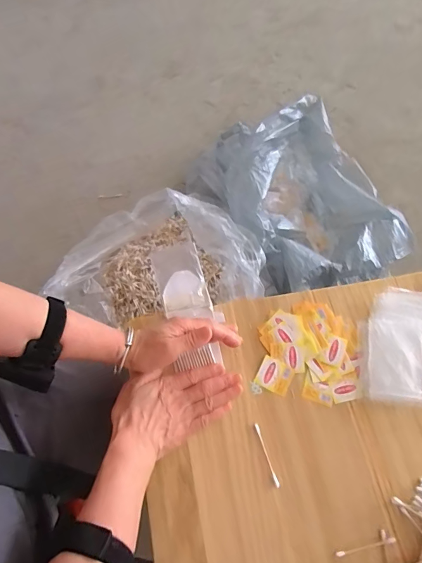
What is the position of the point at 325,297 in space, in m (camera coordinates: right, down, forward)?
(0.151, 0.021, 0.514)

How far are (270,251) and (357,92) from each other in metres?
0.745

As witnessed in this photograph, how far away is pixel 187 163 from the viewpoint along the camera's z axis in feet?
3.831

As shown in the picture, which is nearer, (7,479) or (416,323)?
(7,479)

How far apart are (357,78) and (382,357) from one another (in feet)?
3.645

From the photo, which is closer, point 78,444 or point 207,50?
point 78,444

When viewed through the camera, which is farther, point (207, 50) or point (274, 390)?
point (207, 50)

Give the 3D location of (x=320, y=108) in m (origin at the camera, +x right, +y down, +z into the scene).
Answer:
(0.290, -0.471, 1.027)

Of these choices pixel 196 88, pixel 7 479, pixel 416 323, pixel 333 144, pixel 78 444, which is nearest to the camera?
pixel 7 479

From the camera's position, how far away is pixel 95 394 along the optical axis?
46.2 centimetres

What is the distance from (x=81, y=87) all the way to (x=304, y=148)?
0.886m

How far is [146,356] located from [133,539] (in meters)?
0.166

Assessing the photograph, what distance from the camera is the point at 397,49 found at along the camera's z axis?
1280 millimetres

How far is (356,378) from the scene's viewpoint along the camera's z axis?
484 millimetres

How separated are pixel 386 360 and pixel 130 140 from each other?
1.126 m

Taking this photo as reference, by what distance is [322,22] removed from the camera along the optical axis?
1.401 meters

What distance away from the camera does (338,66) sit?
1.257 meters

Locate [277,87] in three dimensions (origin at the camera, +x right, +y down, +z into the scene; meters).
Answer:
(0.222, -0.674, 1.297)

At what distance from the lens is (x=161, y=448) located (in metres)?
0.406

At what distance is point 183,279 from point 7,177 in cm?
97.1

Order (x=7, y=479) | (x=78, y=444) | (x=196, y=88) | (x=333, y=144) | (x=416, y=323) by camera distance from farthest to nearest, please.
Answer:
(x=196, y=88), (x=333, y=144), (x=416, y=323), (x=78, y=444), (x=7, y=479)

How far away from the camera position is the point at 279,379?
0.473 m

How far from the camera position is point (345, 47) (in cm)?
125.5
